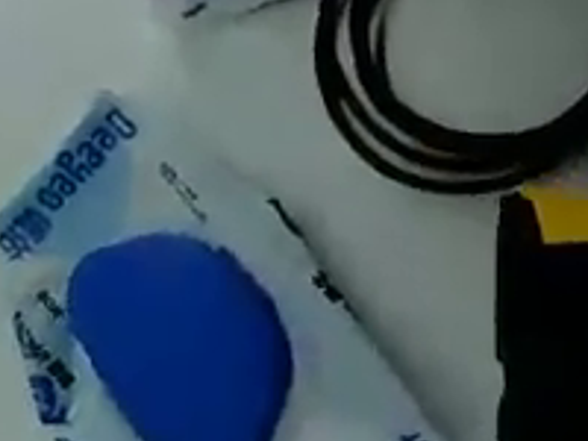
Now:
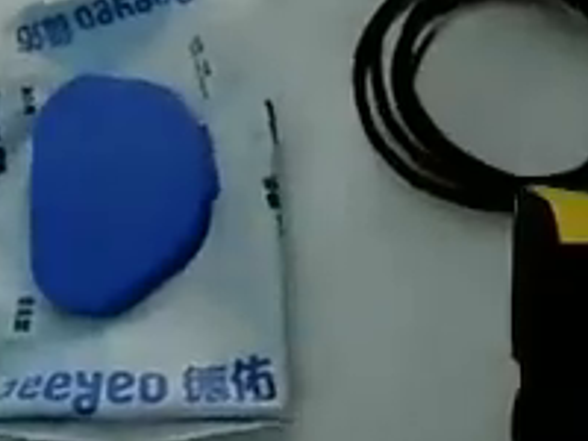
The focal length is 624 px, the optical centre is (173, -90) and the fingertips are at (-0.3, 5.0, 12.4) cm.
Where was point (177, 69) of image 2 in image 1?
[165, 205]
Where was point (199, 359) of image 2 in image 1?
out of view
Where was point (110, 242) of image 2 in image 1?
[214, 400]
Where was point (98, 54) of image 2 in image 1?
[84, 227]
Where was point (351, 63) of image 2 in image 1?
[322, 103]
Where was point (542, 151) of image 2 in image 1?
[550, 89]
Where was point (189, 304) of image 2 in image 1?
[317, 419]
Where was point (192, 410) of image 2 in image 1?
out of view
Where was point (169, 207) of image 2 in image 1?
[242, 342]
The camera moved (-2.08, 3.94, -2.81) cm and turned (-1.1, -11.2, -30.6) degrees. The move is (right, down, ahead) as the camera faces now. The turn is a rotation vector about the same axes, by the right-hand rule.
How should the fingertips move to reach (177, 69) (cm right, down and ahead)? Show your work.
Match in image 1: (165, 205)
Lens distortion: too large to triangulate
Estimated depth ≈ 26.1 cm
Right of the camera ≈ 0.2 cm
Down from the camera ≈ 6.8 cm
Offset = (right, down, depth) - fingertips = (0.2, 6.8, 26.1) - (-0.3, 5.0, 12.4) = (0.5, 1.8, 13.7) cm
If I closed now, would that point be between the fingertips? no
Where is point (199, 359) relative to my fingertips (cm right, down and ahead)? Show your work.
Match in image 1: out of view, so can't triangulate
Estimated depth ≈ 15.6 cm
Right of the camera ≈ 0.8 cm
Down from the camera ≈ 13.9 cm
Offset = (right, down, depth) - fingertips = (0.8, 13.9, 15.6) - (-0.3, 5.0, 12.4) = (1.1, 8.9, 3.2) cm
If I closed now, would that point be between the fingertips? no
